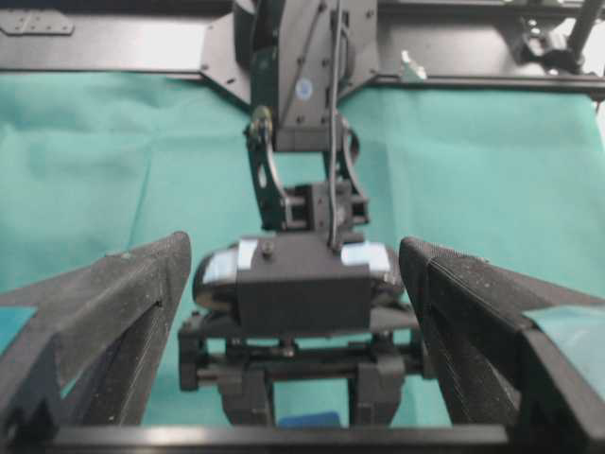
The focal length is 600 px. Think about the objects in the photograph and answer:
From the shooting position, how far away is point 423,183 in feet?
1.95

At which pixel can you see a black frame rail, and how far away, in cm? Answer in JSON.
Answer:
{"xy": [114, 43], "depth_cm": 73.0}

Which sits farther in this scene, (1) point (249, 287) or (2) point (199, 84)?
(2) point (199, 84)

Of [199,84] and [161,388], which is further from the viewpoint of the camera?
[199,84]

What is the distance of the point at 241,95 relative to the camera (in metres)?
0.64

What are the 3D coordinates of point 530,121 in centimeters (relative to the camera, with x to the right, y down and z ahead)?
(26.0, -11.1, 65.3)

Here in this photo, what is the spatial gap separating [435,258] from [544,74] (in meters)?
0.66

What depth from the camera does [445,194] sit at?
58.6 centimetres

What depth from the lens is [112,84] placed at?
66.3 centimetres

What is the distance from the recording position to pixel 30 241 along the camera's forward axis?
1.761 feet

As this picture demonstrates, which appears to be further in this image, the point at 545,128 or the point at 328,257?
the point at 545,128

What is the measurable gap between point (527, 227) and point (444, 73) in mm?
222

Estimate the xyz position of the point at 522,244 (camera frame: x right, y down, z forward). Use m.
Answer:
(0.211, 0.019, 0.550)

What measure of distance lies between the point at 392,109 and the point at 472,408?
1.848 feet

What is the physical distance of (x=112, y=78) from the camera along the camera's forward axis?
0.67 m

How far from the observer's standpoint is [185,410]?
44.9 cm

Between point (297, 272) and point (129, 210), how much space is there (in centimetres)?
36.4

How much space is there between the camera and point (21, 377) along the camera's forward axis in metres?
0.09
